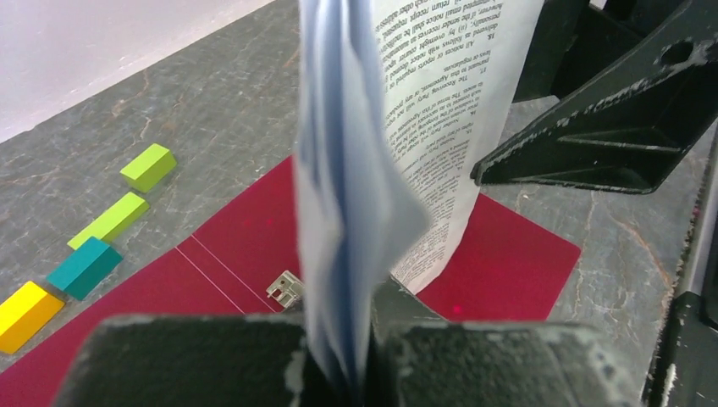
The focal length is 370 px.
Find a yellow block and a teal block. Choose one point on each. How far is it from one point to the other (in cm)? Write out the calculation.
Yellow block: at (30, 307), depth ~ 30.3 cm
Teal block: at (85, 267), depth ~ 32.6 cm
Difference across the image ~ 4.1 cm
Depth difference = 32.6 - 30.3 = 2.3 cm
Distance = sqrt(difference across the image**2 + depth difference**2) = sqrt(4.1**2 + 2.3**2) = 4.7 cm
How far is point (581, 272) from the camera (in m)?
0.347
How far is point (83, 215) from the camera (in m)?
0.385
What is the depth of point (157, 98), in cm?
50.1
